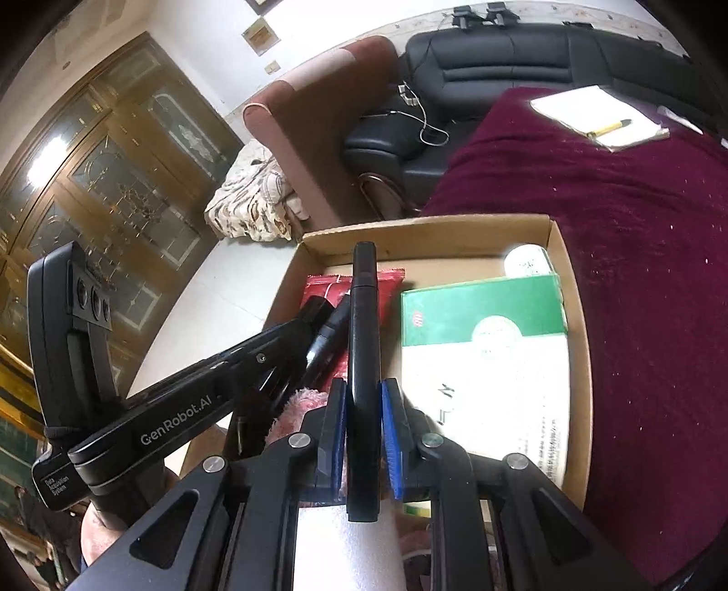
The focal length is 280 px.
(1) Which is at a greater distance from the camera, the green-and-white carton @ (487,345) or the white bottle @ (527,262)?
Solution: The white bottle.
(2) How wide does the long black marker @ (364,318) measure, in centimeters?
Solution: Best guess: 1.4 centimeters.
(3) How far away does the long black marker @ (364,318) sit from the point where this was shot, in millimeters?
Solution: I'd say 133 millimeters.
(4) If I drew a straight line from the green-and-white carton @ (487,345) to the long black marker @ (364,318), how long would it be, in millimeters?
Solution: roughly 59 millimeters
